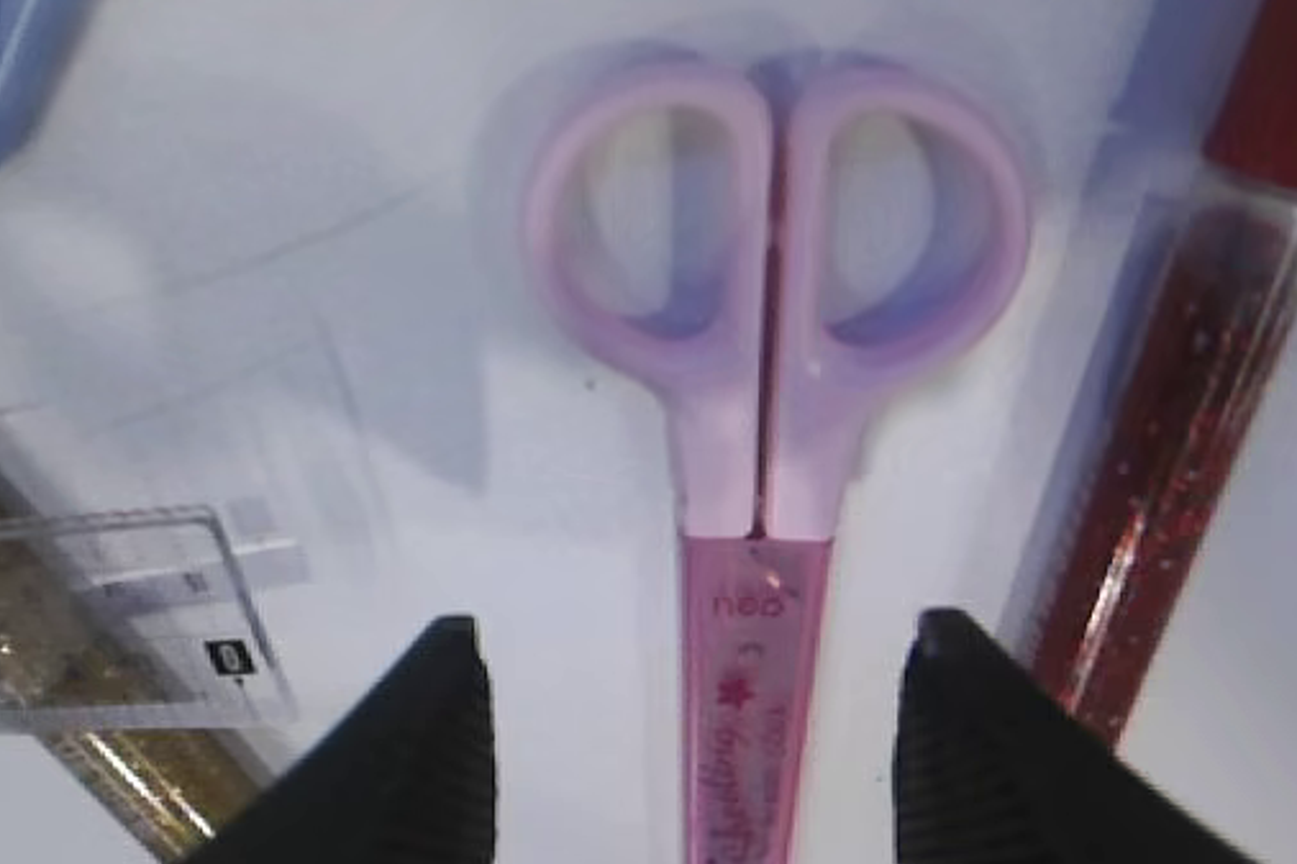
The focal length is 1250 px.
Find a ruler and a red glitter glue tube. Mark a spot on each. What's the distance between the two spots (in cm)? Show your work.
Ruler: at (90, 624), depth ≈ 15.5 cm
Red glitter glue tube: at (1280, 139), depth ≈ 12.0 cm
Difference across the image ≈ 14.0 cm
Depth difference = 15.5 - 12.0 = 3.5 cm
Straight-line distance = √(difference across the image² + depth difference²) = √(14.0² + 3.5²) = 14.4 cm
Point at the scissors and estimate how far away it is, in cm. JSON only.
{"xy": [775, 383], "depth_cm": 13.8}
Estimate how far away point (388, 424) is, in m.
0.149
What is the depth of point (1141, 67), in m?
0.128
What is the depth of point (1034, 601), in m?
0.155
